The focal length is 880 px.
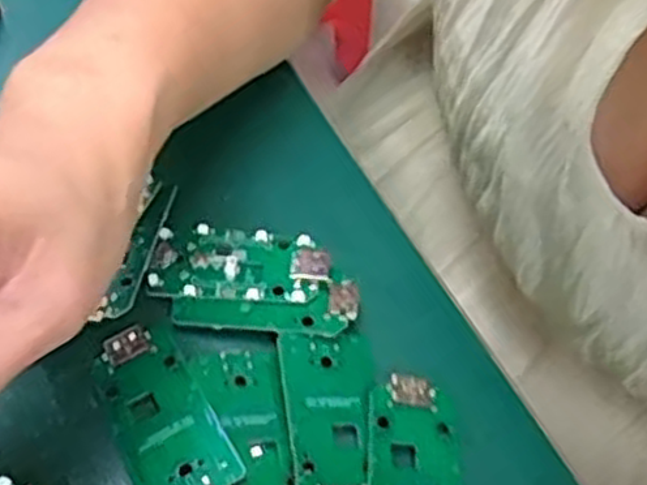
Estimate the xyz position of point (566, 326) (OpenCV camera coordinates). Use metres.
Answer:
(0.075, 0.026, 0.274)

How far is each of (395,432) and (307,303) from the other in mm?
53

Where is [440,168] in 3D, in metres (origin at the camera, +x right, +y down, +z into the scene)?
(0.047, -0.030, 0.357)

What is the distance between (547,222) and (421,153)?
0.12 meters

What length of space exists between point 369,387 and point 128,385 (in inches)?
3.13

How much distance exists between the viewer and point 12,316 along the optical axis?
0.20 metres

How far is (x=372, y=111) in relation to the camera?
0.39 meters

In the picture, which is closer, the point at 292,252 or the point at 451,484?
the point at 451,484

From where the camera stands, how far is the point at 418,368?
0.990ft

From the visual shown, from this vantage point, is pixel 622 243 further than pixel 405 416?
No

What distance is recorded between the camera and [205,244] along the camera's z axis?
317mm

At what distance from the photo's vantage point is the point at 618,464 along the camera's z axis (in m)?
0.32

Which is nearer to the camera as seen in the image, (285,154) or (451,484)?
(451,484)

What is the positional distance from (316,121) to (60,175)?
16.0 centimetres

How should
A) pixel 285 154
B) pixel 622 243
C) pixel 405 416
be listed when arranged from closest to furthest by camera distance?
1. pixel 622 243
2. pixel 405 416
3. pixel 285 154

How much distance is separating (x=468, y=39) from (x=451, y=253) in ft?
0.33

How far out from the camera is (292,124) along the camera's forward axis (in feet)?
1.14

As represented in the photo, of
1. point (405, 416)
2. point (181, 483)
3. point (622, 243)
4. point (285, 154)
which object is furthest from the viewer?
point (285, 154)

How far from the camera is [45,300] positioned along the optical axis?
202 millimetres

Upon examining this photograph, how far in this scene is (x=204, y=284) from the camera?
1.003 feet

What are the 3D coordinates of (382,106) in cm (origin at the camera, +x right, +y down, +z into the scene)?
(2.6, -6.0, 38.9)

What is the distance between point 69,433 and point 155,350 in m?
0.04

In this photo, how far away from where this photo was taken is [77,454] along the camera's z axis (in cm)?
27.5
